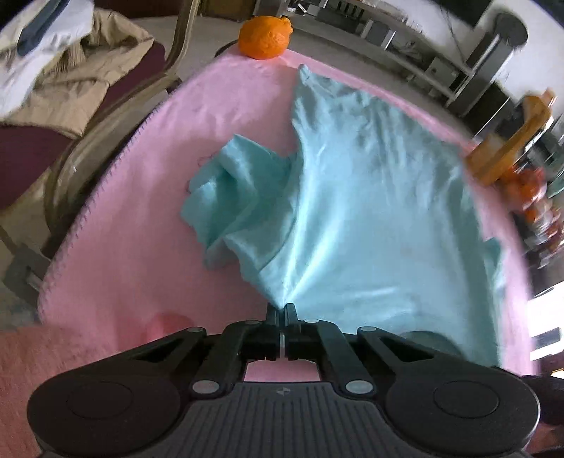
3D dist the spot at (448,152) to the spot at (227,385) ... 57.4 cm.
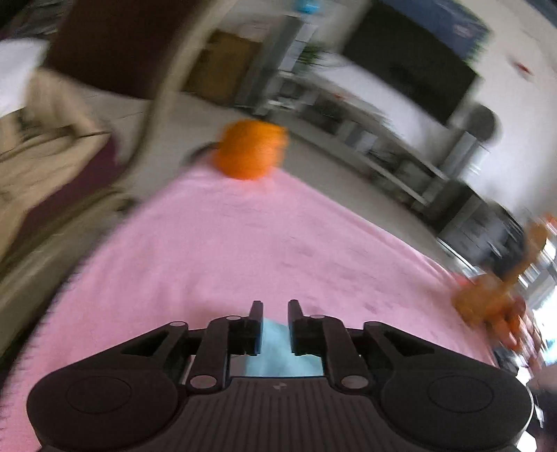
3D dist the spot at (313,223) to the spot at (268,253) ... 12.2 cm.
